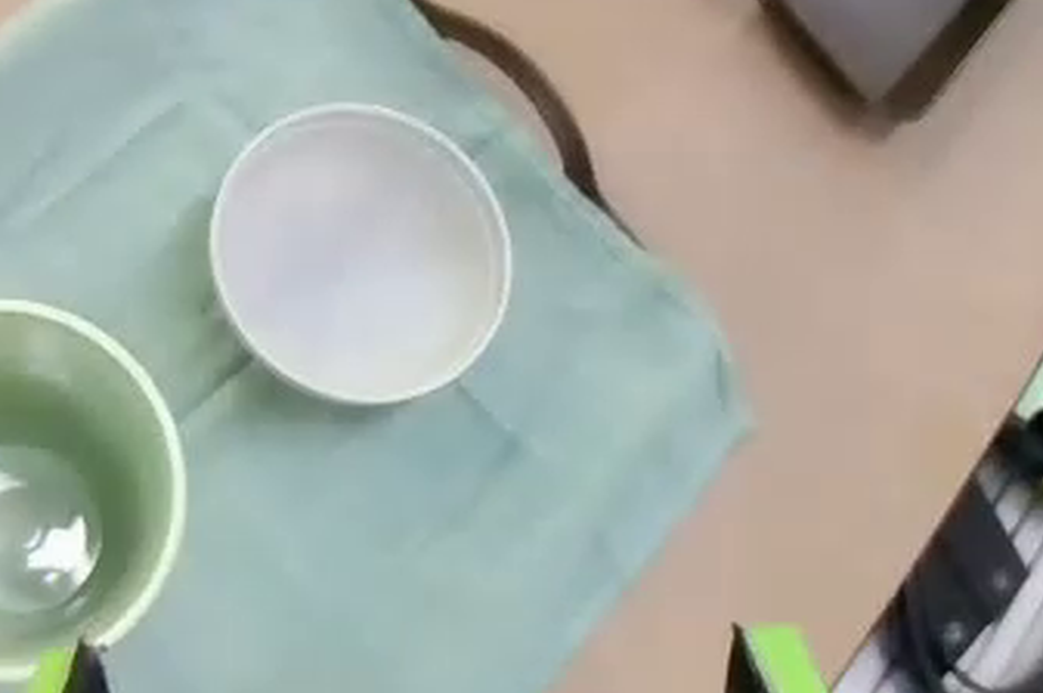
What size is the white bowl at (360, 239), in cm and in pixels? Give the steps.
Physical span ~ 11.3 cm
Edges: (360, 106), (360, 403)
Span in pixels = 403 - 106 = 297 px
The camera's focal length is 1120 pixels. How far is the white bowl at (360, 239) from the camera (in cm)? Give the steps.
Depth = focal length * physical span / span in pixels = 1120 * 11.3 / 297 = 42.6 cm
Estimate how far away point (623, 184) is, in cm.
52.6
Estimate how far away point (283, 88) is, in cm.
45.7
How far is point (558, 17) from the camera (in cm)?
53.4
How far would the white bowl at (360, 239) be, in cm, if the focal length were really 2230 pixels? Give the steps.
Depth = focal length * physical span / span in pixels = 2230 * 11.3 / 297 = 84.8 cm
